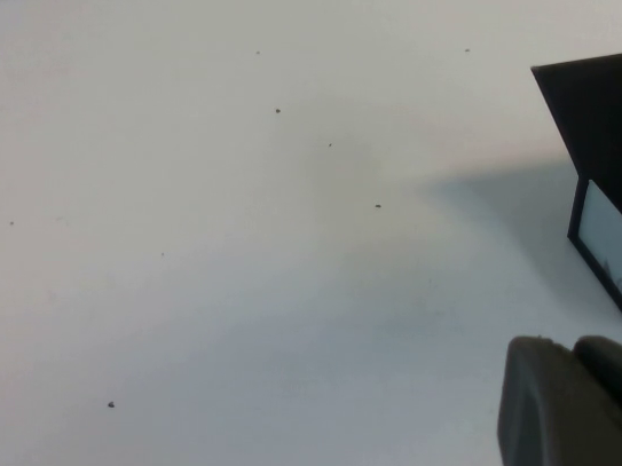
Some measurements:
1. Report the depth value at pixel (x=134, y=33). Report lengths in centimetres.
65.7 centimetres
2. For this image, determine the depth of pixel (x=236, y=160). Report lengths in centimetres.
46.4 centimetres
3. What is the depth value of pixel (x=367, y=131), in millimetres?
470 millimetres
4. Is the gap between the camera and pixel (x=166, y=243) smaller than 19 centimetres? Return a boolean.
false
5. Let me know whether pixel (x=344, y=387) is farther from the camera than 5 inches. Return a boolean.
true
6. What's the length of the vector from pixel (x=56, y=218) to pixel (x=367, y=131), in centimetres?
21.1 centimetres
